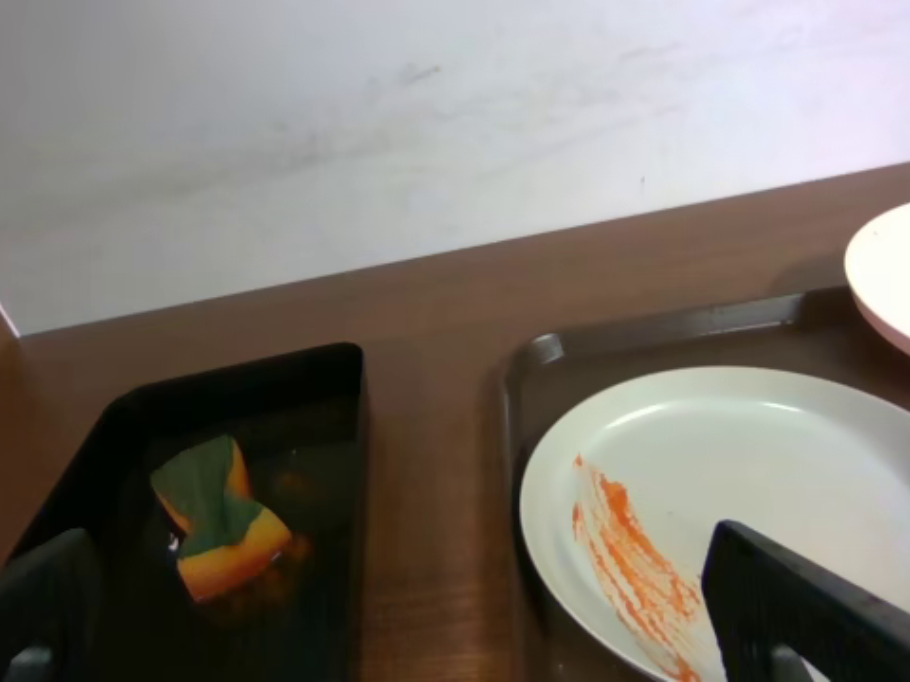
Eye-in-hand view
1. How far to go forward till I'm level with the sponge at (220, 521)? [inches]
Approx. 6.7 inches.
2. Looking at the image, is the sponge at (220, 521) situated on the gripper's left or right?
For the sponge at (220, 521), it's left.
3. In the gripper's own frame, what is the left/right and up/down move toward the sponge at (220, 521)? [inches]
The gripper should go 3.8 inches to the left and 5.9 inches down.
